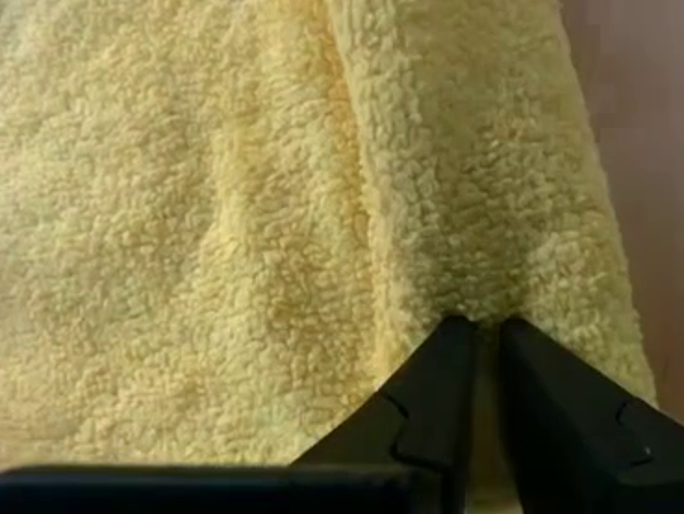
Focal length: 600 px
Pixel column 225, row 438 appears at a camera distance of 0.109 meters.
Pixel column 136, row 323 appears at a camera distance of 0.119 meters.
Pixel column 19, row 340 appears at a camera distance of 0.128 meters.
Pixel column 126, row 359 appears at a camera distance of 0.119 meters.
